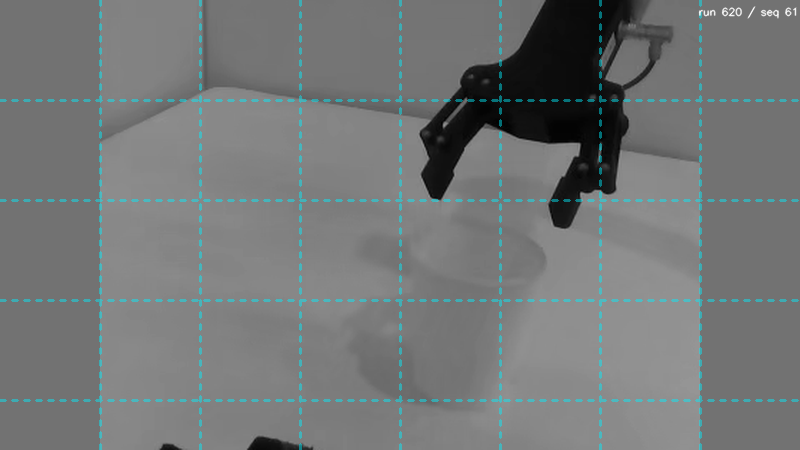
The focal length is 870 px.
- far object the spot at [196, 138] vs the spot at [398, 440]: The spot at [196, 138]
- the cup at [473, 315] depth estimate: 43.0 centimetres
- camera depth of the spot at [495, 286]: 42.3 centimetres
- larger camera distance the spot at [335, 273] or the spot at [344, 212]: The spot at [344, 212]
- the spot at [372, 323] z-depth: 52.8 centimetres
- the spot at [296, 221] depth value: 65.3 centimetres
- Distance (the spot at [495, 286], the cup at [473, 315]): 1.9 centimetres
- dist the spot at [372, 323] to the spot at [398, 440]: 10.8 centimetres
